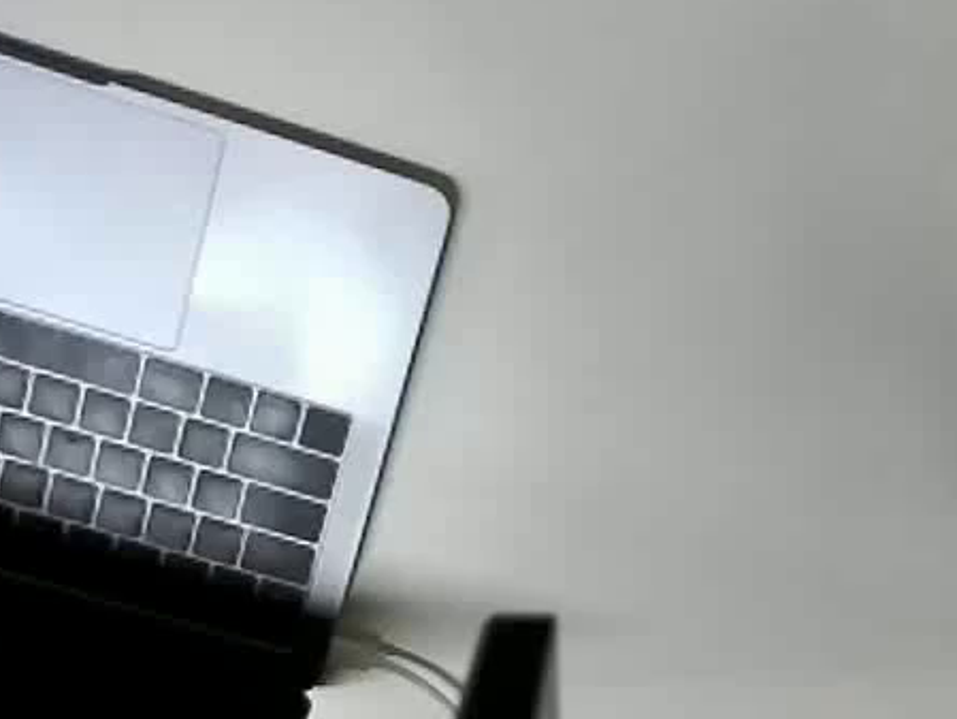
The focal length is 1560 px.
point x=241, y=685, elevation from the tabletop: 1.7 centimetres.
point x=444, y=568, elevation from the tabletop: 0.0 centimetres.
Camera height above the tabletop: 59.5 centimetres.
